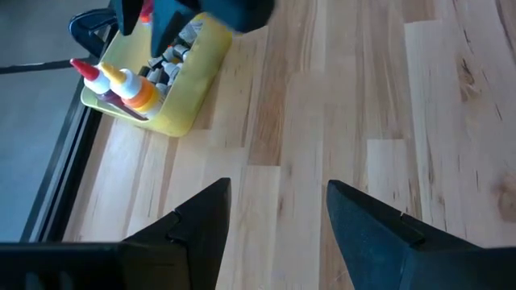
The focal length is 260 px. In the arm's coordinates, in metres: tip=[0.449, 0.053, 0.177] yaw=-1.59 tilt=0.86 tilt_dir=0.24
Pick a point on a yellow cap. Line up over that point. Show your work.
Yellow cap: pixel (117, 76)
Where the gripper would land: (321, 242)
Offset right in the picture ≈ -0.165 m
Offset up in the picture ≈ 0.141 m
Picture right, in the arm's axes = (cos(yaw), sin(yaw)) = (cos(-1.59), sin(-1.59)) = (-0.019, -1.000)
Picture up, in the arm's axes = (-sin(yaw), cos(yaw)) = (1.000, -0.019)
Move = offset right * picture right + offset up * picture up = -0.165 * (-0.019, -1.000) + 0.141 * (1.000, -0.019) = (0.144, 0.162) m
Target = tip + move = (0.449, 0.053) + (0.144, 0.162) = (0.593, 0.215) m
Distance to move = sqrt(0.144^2 + 0.162^2) = 0.217 m
Lined up before the move (within 0.02 m)? 0.217 >= 0.02, so no
